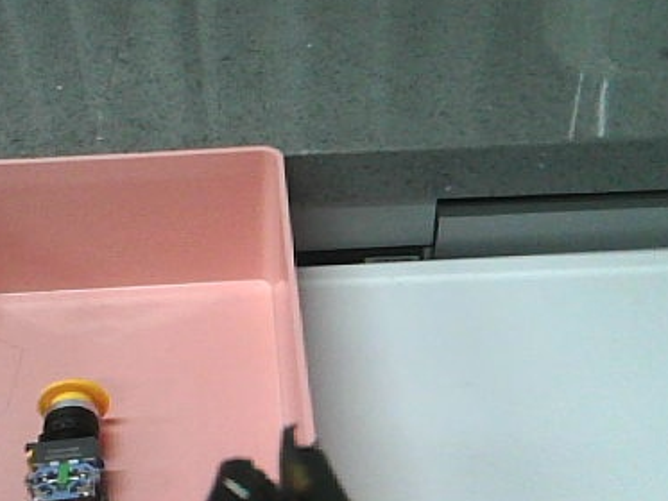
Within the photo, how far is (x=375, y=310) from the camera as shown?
0.578 meters

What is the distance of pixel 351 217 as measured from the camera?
0.607 m

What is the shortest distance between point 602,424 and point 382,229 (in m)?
0.195

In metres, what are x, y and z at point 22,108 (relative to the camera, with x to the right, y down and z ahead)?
(-0.216, -0.099, 0.603)

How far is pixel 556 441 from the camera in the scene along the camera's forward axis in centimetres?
49.5

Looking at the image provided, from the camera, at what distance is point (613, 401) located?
1.707 ft

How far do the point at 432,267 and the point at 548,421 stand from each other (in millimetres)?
148

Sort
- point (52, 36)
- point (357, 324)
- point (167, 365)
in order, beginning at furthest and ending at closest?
point (52, 36)
point (357, 324)
point (167, 365)

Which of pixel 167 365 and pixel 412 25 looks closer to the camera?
pixel 167 365

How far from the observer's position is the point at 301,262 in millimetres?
627

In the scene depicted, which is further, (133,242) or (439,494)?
(133,242)

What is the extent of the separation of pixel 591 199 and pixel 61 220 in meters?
0.353

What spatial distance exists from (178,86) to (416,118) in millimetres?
173

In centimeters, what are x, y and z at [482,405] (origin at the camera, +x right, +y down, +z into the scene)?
(8.5, 8.9, 51.5)

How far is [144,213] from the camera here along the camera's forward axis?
0.551m

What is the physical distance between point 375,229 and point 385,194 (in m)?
0.039

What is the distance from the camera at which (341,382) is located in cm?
52.5

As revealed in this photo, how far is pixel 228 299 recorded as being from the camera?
0.580 m

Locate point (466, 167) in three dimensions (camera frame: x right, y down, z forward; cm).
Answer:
(8.4, -5.3, 57.6)

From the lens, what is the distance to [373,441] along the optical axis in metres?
0.491

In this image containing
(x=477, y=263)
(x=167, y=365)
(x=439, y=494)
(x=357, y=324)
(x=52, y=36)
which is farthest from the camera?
(x=52, y=36)

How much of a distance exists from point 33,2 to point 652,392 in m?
0.580

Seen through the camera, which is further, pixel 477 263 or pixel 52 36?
pixel 52 36
